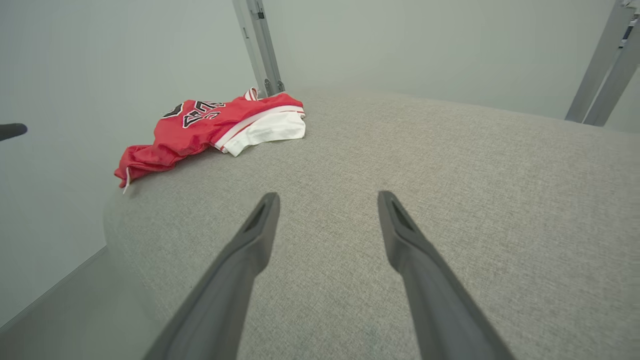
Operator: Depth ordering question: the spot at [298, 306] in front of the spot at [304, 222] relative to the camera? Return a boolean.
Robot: true
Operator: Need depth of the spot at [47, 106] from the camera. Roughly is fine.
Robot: about 51 cm
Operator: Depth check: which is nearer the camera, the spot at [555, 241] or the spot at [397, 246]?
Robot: the spot at [397, 246]
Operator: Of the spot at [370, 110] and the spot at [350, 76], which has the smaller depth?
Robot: the spot at [370, 110]
